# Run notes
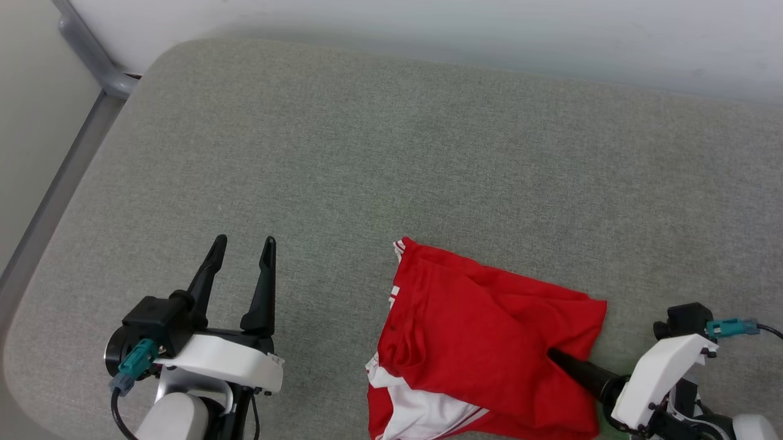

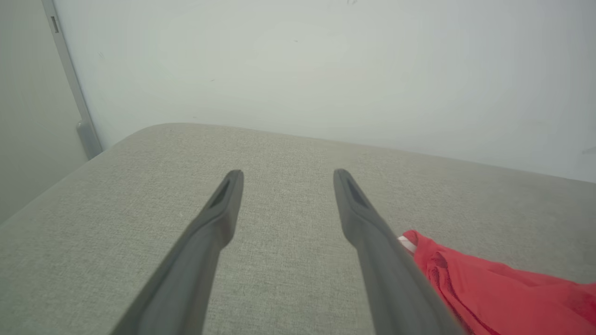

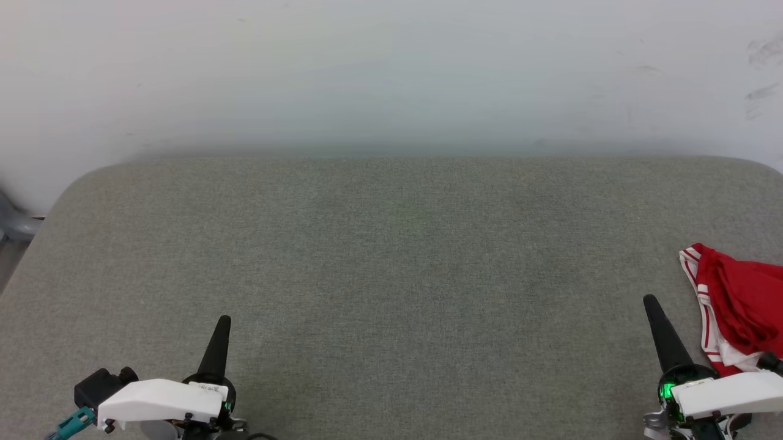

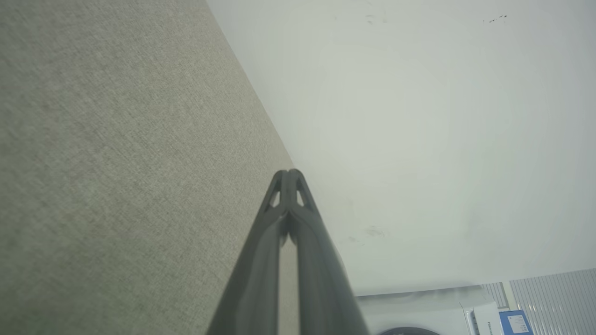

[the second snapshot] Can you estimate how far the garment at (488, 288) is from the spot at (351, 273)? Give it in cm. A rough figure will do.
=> 11cm
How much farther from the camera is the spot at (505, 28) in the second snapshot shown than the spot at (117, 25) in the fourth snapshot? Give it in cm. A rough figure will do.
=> 30cm
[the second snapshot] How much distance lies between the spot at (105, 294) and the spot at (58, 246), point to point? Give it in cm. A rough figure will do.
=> 9cm
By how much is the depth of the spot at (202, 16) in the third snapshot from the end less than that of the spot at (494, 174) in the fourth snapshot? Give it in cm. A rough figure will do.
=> 20cm
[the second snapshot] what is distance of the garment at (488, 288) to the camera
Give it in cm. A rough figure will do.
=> 19cm
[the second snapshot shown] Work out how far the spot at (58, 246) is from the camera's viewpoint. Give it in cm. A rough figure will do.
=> 22cm
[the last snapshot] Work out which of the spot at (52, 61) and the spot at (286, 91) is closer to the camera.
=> the spot at (52, 61)
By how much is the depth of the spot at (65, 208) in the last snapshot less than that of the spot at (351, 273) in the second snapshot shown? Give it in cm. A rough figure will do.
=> 10cm
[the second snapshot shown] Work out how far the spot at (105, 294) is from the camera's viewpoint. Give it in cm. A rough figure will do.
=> 19cm
